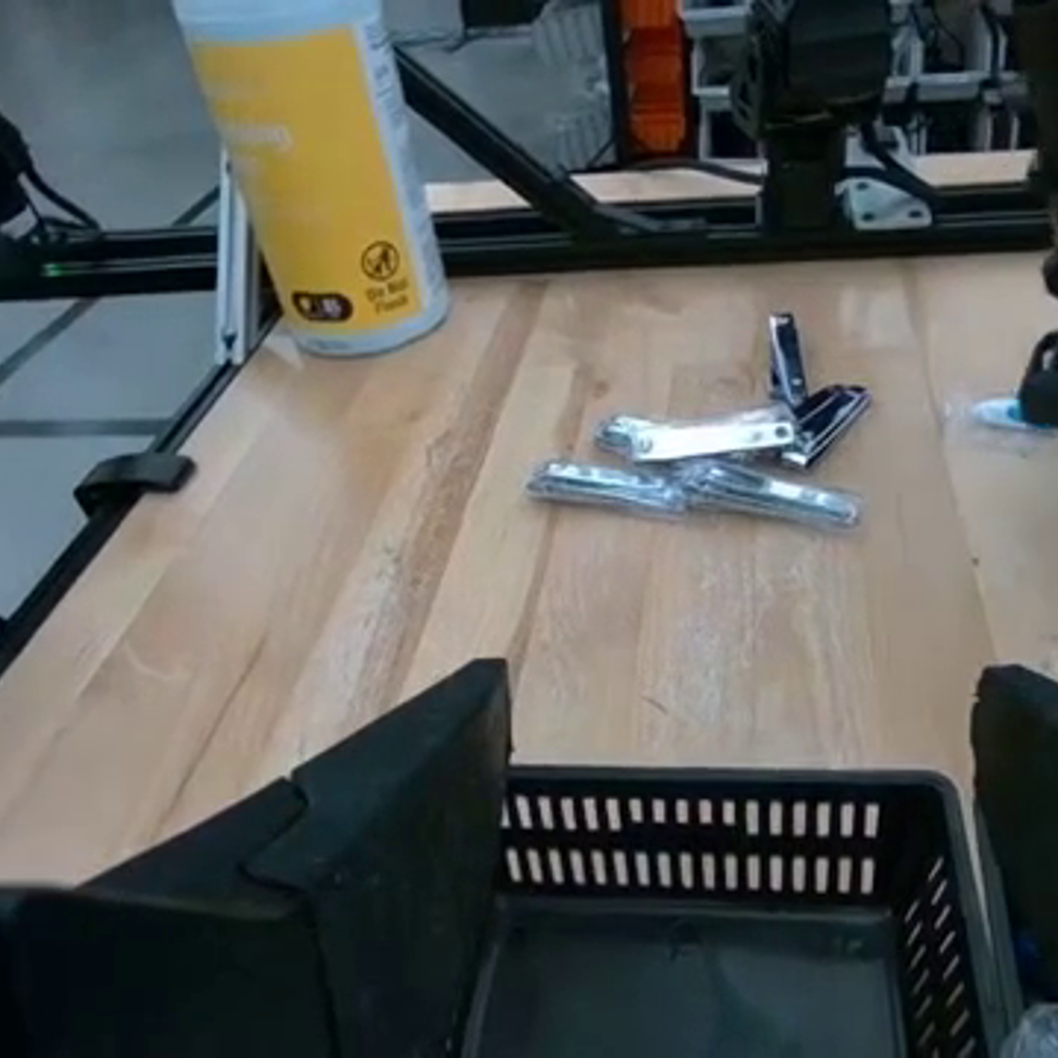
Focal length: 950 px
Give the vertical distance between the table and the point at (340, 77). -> About 15.5 cm
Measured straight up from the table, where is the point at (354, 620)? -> About 0.0 cm
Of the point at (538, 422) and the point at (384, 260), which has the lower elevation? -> The point at (538, 422)
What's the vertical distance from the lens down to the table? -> About 28.2 cm
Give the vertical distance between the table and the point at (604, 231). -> About 2.2 cm
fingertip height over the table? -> About 19.6 cm
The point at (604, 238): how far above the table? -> About 1.8 cm
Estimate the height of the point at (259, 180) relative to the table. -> About 10.9 cm
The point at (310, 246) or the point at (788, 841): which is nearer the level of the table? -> The point at (788, 841)
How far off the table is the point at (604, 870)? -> About 1.5 cm
